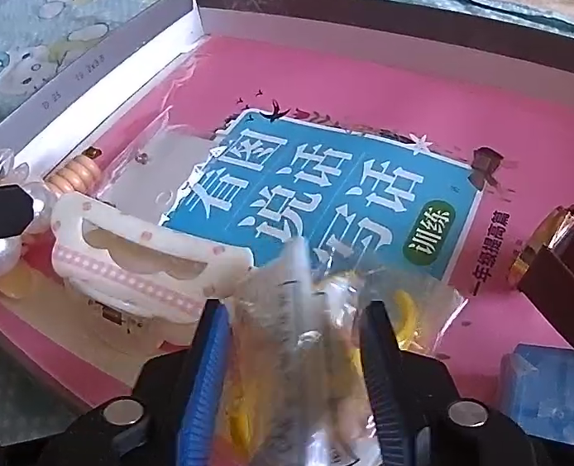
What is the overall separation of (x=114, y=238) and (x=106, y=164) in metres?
0.085

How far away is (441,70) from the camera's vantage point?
24.4 centimetres

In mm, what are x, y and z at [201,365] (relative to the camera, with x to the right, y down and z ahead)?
(-16, 25, 91)

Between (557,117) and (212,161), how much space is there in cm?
16.5

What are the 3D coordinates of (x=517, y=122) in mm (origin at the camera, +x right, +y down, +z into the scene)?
(108, -50, 217)

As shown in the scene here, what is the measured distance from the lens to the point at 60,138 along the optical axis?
0.243 metres

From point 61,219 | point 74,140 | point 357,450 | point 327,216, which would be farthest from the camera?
point 74,140

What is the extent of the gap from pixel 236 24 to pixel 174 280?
0.197 m

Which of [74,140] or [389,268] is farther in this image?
[74,140]

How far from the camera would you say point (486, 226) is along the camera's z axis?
0.597 ft

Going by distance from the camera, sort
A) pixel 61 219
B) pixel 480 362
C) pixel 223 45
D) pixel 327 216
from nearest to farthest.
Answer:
1. pixel 480 362
2. pixel 61 219
3. pixel 327 216
4. pixel 223 45

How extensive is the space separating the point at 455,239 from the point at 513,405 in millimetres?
76

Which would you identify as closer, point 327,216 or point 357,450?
point 357,450

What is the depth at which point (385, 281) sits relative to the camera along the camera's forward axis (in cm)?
16.9

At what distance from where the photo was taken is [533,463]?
6.0cm

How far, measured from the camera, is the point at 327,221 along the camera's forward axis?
0.192 m

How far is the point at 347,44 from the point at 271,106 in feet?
0.192

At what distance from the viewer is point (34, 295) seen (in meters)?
0.188

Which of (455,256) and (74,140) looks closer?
(455,256)

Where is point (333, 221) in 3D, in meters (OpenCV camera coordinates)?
(0.018, -0.004, 0.192)

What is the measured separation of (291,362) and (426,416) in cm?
4.9

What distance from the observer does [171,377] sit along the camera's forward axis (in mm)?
88

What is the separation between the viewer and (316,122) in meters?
0.236
